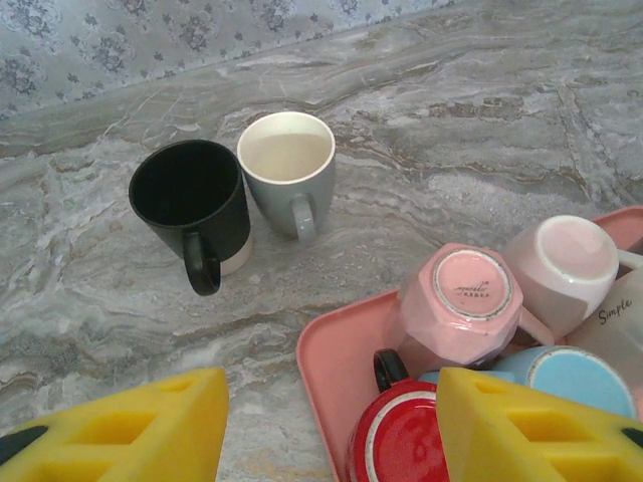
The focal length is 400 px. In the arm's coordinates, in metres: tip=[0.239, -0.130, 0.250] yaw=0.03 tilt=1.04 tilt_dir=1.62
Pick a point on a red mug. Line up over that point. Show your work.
Red mug: pixel (396, 442)
Where the gripper would land: (342, 468)
Offset right in the image ≈ 0.030 m
Offset up in the image ≈ 0.007 m
Image right, in the arm's axes = (cos(yaw), sin(yaw)) = (cos(0.03), sin(0.03)) = (1.000, 0.030)
Image up, in the arm's axes = (-sin(yaw), cos(yaw)) = (-0.030, 1.000)
Move = offset right × image right + offset up × image up = 0.030 × (1.000, 0.030) + 0.007 × (-0.030, 1.000) = (0.030, 0.008) m
New position = tip + move = (0.239, -0.130) + (0.030, 0.008) = (0.269, -0.122) m
Distance to move = √(0.030² + 0.008²) = 0.031 m
Lined up already (within 0.02 m)? 0.031 ≥ 0.02, so no
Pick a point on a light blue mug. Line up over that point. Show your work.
Light blue mug: pixel (566, 372)
Where the gripper would land: (342, 468)
Offset right in the image ≈ 0.125 m
Offset up in the image ≈ 0.039 m
Image right, in the arm's axes = (cos(yaw), sin(yaw)) = (cos(0.03), sin(0.03)) = (1.000, 0.030)
Image up, in the arm's axes = (-sin(yaw), cos(yaw)) = (-0.030, 1.000)
Move = offset right × image right + offset up × image up = 0.125 × (1.000, 0.030) + 0.039 × (-0.030, 1.000) = (0.124, 0.043) m
New position = tip + move = (0.239, -0.130) + (0.124, 0.043) = (0.363, -0.087) m
Distance to move = √(0.124² + 0.043²) = 0.131 m
Lined up already (within 0.02 m)? 0.131 ≥ 0.02, so no
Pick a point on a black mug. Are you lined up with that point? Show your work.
Black mug: pixel (186, 190)
Where the gripper would land: (342, 468)
Offset right in the image ≈ -0.134 m
Offset up in the image ≈ 0.210 m
Image right, in the arm's axes = (cos(yaw), sin(yaw)) = (cos(0.03), sin(0.03)) = (1.000, 0.030)
Image up, in the arm's axes = (-sin(yaw), cos(yaw)) = (-0.030, 1.000)
Move = offset right × image right + offset up × image up = -0.134 × (1.000, 0.030) + 0.210 × (-0.030, 1.000) = (-0.140, 0.206) m
New position = tip + move = (0.239, -0.130) + (-0.140, 0.206) = (0.099, 0.076) m
Distance to move = √((-0.140)² + 0.206²) = 0.249 m
Lined up (within 0.02 m)? 0.249 ≥ 0.02, so no
